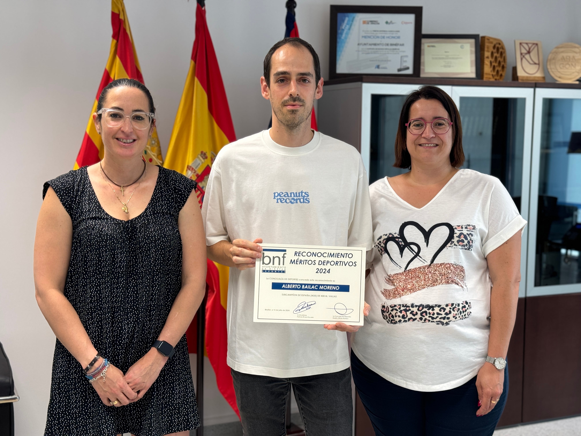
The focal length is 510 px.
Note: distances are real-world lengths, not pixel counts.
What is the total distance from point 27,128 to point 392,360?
2021 mm

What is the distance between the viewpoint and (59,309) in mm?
1447

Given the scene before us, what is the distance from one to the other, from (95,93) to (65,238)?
134 cm

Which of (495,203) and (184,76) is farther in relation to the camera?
(184,76)

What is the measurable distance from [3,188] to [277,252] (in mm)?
1678

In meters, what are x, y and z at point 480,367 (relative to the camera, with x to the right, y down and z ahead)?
(0.60, 0.47, 1.61)

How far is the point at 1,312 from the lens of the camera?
252cm

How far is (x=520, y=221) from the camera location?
1.60 metres

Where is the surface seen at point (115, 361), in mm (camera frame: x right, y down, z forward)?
(-507, 416, 1489)

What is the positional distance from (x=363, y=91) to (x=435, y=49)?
1.99ft

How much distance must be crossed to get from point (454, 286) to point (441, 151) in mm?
441

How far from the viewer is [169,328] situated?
59.9 inches

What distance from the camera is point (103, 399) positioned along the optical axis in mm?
1468

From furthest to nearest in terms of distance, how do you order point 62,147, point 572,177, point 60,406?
point 572,177 → point 62,147 → point 60,406

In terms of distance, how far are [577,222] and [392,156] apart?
50.7 inches

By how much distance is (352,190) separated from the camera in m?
1.65

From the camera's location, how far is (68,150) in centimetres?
256

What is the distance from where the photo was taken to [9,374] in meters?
1.85

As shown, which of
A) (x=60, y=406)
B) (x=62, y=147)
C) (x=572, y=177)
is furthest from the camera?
(x=572, y=177)

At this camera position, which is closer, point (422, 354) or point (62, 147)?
point (422, 354)

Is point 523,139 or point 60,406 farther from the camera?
point 523,139

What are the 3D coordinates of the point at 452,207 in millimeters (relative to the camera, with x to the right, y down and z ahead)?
(515, -33, 1633)

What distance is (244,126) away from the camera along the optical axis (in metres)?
2.89
